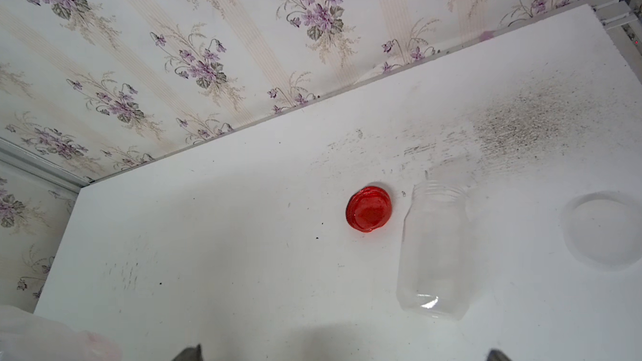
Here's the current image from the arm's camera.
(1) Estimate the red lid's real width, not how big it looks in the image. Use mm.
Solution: 65 millimeters
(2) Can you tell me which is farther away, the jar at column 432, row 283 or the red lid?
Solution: the red lid
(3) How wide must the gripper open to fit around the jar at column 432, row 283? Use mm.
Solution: 79 millimeters
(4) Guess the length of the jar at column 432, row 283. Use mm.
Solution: 154 millimeters
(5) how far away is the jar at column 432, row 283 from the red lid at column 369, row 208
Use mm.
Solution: 125 millimeters
